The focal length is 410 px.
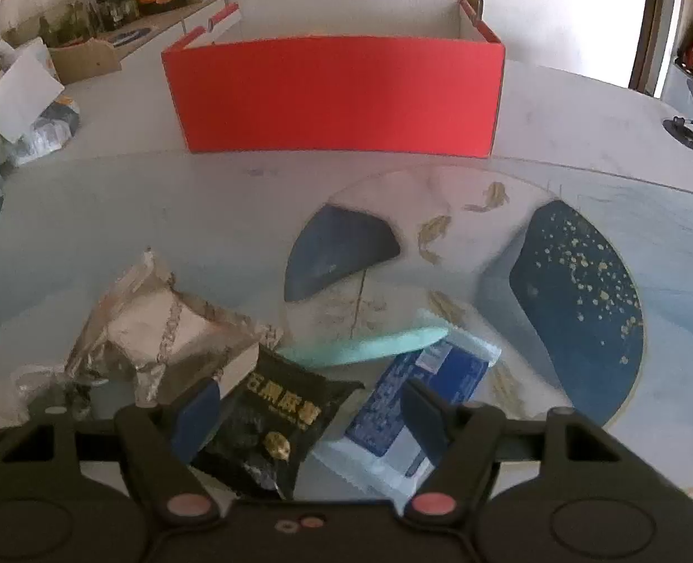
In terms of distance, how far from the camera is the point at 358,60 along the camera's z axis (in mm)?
281

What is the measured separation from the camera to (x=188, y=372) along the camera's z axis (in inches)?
7.48

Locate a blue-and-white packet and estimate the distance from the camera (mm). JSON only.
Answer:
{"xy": [379, 415], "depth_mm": 182}

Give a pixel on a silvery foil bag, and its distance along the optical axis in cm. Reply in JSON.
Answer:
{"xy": [167, 337], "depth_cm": 18.8}

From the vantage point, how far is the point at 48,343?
0.228 metres

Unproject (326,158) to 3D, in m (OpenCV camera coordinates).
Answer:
(-0.016, -0.105, 0.346)

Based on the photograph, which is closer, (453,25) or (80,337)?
(80,337)

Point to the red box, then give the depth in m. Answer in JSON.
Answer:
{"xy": [340, 97], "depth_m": 0.310}

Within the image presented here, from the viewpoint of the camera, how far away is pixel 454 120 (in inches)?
12.41

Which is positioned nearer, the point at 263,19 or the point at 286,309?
the point at 286,309

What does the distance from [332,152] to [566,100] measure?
0.327 meters

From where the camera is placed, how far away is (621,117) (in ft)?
1.379

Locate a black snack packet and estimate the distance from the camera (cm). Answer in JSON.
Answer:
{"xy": [276, 421], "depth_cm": 16.3}

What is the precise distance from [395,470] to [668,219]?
33.2cm

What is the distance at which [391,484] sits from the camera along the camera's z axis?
16.4cm

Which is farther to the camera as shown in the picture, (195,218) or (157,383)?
(195,218)

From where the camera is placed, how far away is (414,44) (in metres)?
0.266

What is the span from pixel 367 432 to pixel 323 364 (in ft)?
0.145

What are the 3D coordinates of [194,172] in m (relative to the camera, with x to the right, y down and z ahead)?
(-0.135, -0.098, 0.346)

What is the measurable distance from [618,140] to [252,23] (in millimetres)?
457

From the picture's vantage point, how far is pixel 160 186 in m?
0.335
